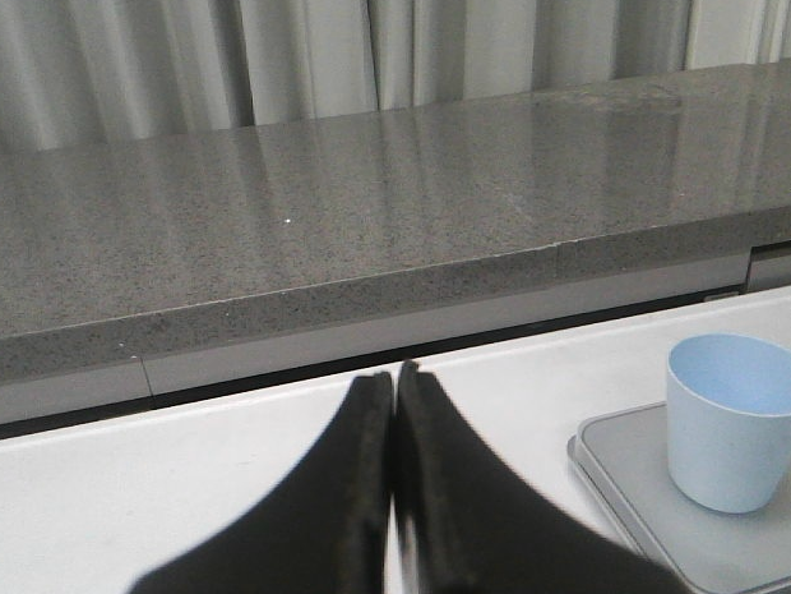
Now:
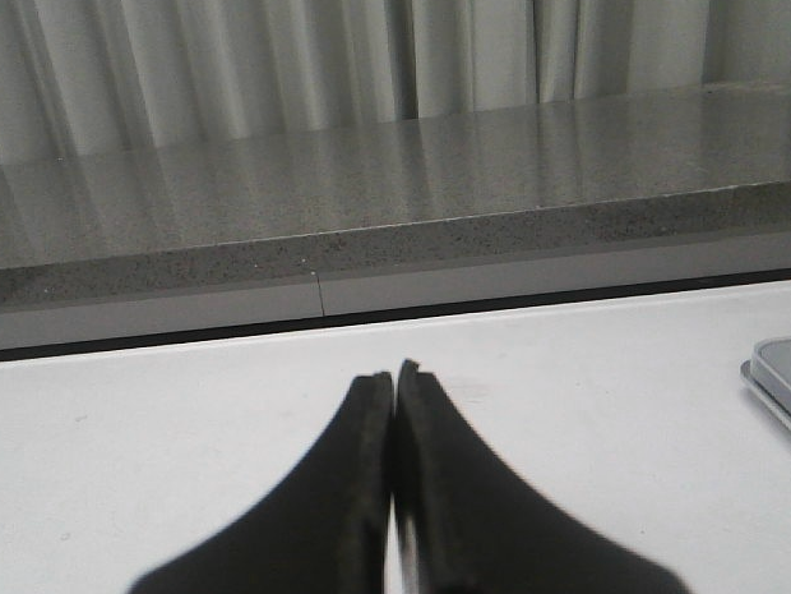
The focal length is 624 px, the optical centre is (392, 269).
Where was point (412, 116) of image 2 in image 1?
[249, 122]
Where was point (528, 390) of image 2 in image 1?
hidden
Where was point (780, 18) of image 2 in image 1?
[598, 28]
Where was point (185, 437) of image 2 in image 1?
out of view
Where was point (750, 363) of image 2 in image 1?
[575, 442]
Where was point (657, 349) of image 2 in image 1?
[494, 415]
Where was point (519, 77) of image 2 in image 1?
[359, 84]
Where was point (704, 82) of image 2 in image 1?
[534, 89]
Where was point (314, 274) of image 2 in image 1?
[136, 357]
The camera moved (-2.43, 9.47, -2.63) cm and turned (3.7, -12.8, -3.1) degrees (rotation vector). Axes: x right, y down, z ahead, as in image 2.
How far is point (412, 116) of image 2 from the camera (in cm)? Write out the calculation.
In image 1: (249, 122)
Lens distortion: small
Corrected for the turn = (249, 122) rotated by (-3.7, 12.8, 3.1) degrees = (398, 164)
Shift in y = 164 - 116 = 48 px
Pixels from centre = 164 - 269 = -105 px
Depth = (focal length * move down - pixels from centre * move ahead) / shift = (624 * 9.47 - (-105) * (-2.63)) / 48 = (5909.28 - 276.15) / 48 = 5633.13 / 48 = 117.4 cm
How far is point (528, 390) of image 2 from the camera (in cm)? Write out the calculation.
In image 1: hidden, so can't triangulate
Estimated depth: about 46.7 cm
